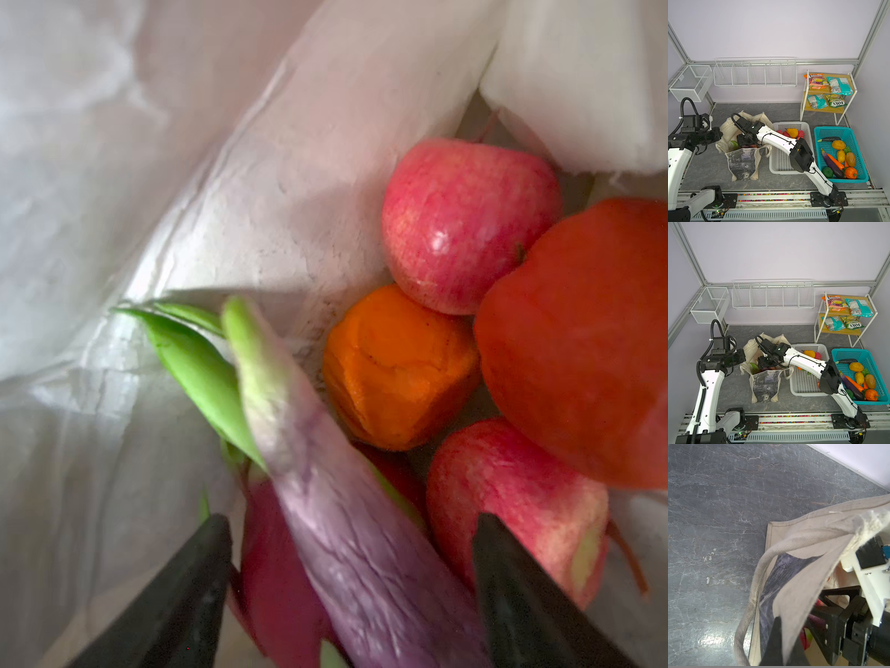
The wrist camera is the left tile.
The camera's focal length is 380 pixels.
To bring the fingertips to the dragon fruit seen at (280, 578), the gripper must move 0.022 m left, 0.035 m down and 0.011 m forward.
